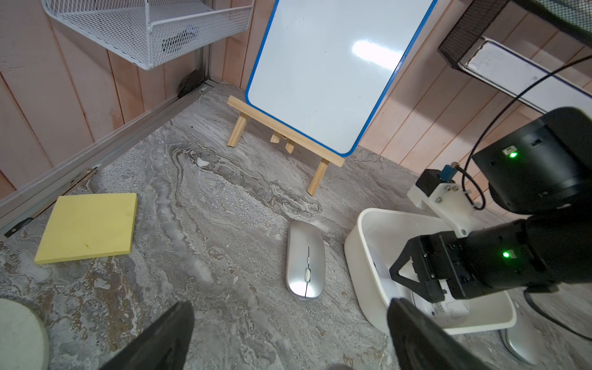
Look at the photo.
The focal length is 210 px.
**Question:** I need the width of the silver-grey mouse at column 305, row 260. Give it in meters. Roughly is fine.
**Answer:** 0.05 meters

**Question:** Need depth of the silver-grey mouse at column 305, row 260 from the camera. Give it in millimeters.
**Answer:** 278 millimeters

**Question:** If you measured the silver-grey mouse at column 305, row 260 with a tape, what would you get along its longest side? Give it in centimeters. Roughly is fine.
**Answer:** 10 centimeters

